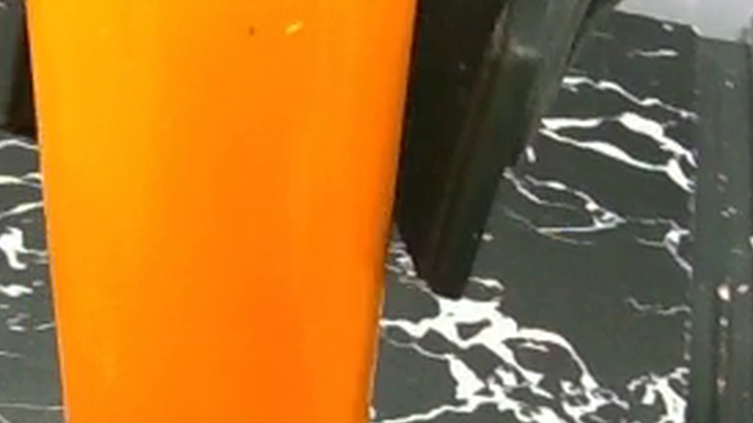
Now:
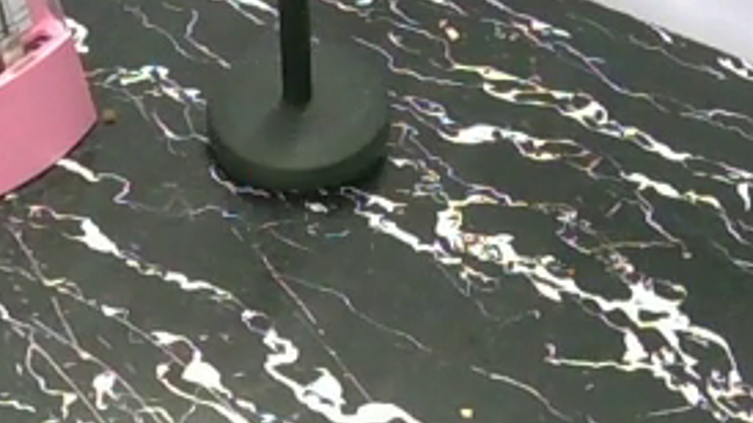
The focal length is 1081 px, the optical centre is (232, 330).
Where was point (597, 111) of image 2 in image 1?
hidden
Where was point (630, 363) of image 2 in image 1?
[468, 401]
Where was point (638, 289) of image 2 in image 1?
[446, 298]
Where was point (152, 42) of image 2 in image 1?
out of view
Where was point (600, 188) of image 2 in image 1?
hidden
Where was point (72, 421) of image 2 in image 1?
out of view
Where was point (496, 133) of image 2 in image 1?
hidden
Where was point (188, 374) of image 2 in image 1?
out of view
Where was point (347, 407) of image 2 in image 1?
out of view
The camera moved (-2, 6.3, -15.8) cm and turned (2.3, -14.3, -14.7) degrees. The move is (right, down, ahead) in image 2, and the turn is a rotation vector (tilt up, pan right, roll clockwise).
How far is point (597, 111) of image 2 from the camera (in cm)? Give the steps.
Match in image 1: hidden, so can't triangulate
Depth ≈ 67.1 cm
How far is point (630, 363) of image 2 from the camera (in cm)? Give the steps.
Match in image 1: (468, 401)
Lens distortion: small
With the camera's turn undone = (468, 401) rotated by (-2.3, 14.3, 14.7) degrees = (737, 553)
Disparity in y = 553 − 363 = 190 px
Pixels from centre = 553 − 330 = 223 px
Depth = (focal length × move down − pixels from centre × move ahead) / disparity = (1081 × 6.3 − 223 × (-15.8)) / 190 = (6810.3 − (-3523.4)) / 190 = 10333.7 / 190 = 54.4 cm
